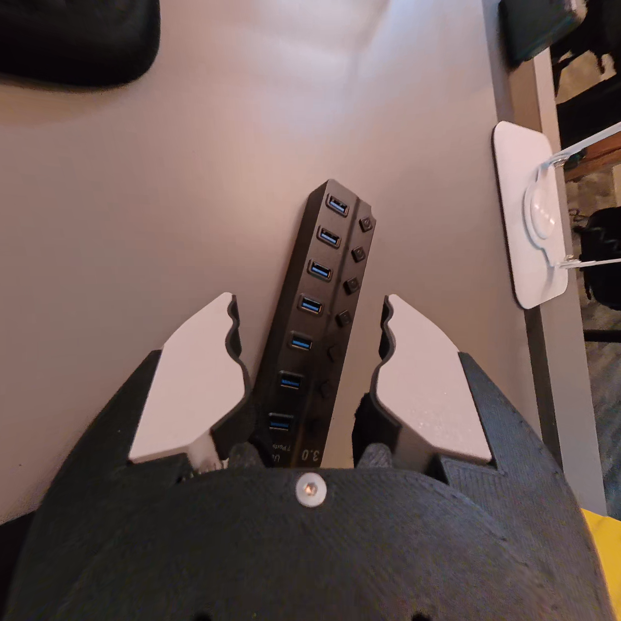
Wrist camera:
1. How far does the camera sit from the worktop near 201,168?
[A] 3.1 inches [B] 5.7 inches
B
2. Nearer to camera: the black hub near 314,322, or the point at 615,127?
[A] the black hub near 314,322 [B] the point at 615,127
A
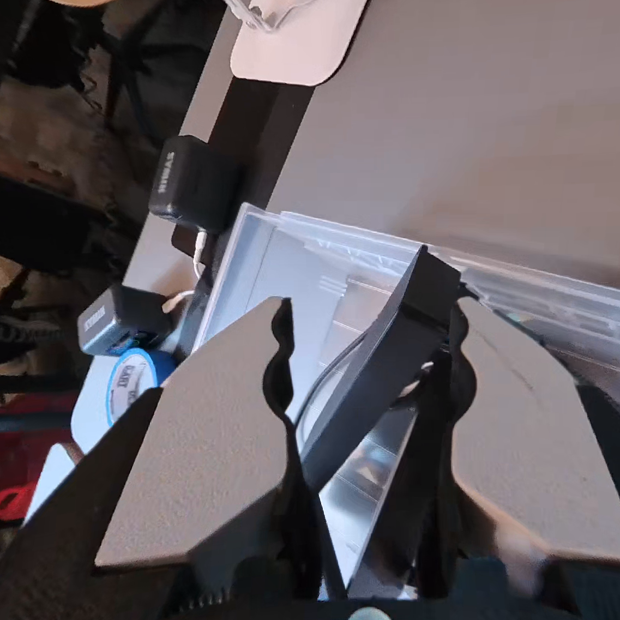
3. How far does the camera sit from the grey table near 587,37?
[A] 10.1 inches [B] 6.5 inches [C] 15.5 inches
A
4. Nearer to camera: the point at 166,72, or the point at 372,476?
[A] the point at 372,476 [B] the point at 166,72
A
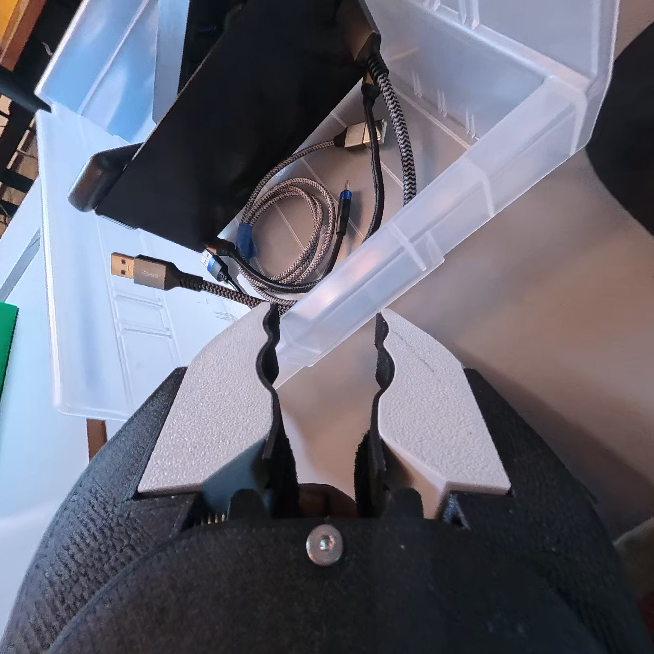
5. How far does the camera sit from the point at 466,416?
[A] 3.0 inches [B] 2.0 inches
A
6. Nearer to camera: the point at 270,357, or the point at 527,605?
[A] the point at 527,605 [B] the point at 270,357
A
